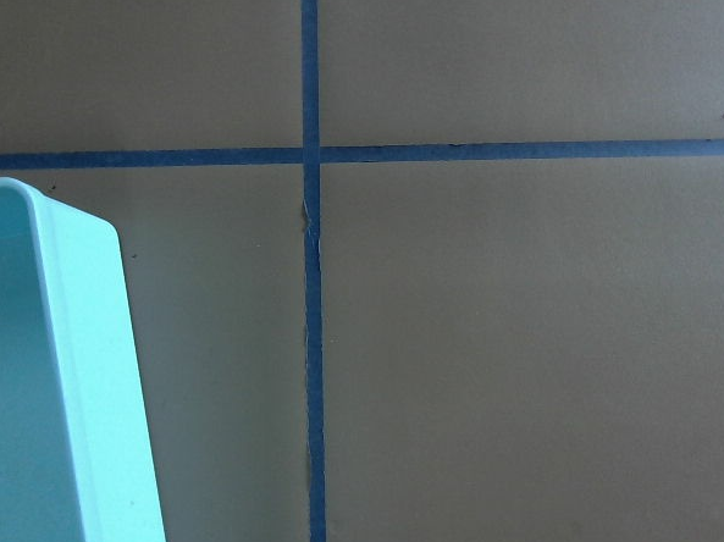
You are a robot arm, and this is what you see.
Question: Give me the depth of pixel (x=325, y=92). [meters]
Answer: 0.345 meters

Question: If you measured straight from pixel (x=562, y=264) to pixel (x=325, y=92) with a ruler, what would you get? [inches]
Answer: 7.1 inches

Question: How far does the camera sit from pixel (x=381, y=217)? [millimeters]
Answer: 345 millimeters

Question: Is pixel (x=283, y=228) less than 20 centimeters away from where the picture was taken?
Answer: no

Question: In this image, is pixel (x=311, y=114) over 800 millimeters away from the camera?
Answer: no

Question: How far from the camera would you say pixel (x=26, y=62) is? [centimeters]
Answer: 34.6 centimeters

